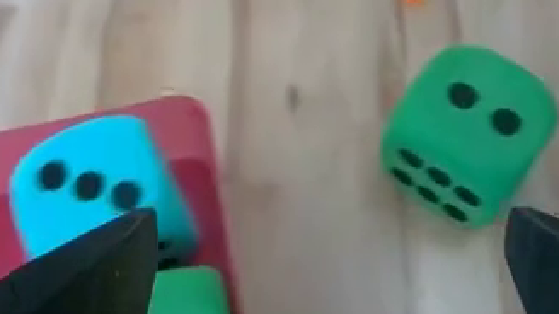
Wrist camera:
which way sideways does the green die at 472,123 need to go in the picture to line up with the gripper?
left
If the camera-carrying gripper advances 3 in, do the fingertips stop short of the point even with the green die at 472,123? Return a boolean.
true
